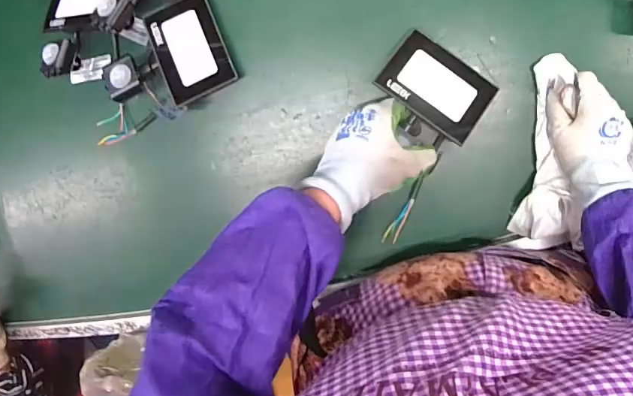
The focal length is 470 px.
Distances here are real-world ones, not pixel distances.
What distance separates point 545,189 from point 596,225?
8.1 cm

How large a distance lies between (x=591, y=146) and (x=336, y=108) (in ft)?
0.871

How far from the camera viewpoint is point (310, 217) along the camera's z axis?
35.0cm

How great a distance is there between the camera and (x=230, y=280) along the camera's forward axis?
0.326m

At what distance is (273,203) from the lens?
0.374 m

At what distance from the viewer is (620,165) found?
398mm

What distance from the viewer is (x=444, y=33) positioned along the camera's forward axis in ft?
1.485

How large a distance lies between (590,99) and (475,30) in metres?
0.141

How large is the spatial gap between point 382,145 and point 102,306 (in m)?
0.453

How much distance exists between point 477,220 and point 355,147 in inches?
7.27

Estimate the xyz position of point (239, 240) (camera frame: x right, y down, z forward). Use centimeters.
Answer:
(-6.0, 3.3, 35.4)

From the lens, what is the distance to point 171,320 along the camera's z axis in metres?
0.305

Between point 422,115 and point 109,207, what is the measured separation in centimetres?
39.7

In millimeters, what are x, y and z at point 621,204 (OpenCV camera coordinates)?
(277, 12, 359)

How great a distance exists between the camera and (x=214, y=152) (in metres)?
0.510

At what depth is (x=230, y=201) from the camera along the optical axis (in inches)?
20.48

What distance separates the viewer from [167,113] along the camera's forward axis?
1.542 ft

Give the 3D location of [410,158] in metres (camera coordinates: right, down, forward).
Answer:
(0.082, -0.034, 0.396)
